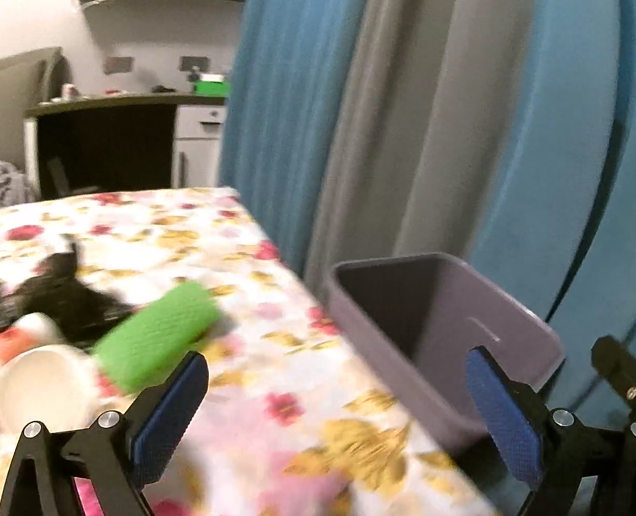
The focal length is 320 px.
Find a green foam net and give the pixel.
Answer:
(158, 334)

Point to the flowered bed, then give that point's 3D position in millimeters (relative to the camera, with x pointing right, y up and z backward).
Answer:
(288,402), at (-23, -106, -217)

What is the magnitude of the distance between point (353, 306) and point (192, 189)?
0.434 m

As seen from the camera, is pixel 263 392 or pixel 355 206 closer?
pixel 263 392

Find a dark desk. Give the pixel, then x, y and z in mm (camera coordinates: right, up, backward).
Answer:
[106, 143], at (-1001, 540, -1181)

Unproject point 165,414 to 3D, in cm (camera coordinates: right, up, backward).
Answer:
(-4.3, -4.3, -7.3)

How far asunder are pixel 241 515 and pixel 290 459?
0.053 meters

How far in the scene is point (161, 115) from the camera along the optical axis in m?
1.136

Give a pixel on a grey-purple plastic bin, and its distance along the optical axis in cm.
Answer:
[445, 330], 45.1 cm

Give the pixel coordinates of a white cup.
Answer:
(43, 392)

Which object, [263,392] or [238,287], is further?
[238,287]

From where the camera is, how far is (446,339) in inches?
17.65

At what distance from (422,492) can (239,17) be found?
82.54 inches

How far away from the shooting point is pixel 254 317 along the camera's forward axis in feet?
0.967

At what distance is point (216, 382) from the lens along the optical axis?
0.219 meters

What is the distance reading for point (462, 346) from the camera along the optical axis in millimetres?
421

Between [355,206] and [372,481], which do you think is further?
[355,206]

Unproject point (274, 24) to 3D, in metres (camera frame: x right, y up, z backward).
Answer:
(-0.146, 0.717, -0.773)

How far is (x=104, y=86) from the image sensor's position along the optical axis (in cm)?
127.2

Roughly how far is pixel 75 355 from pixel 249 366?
0.154 m

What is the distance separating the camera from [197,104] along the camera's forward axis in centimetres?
115.5

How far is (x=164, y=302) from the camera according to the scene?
242 millimetres
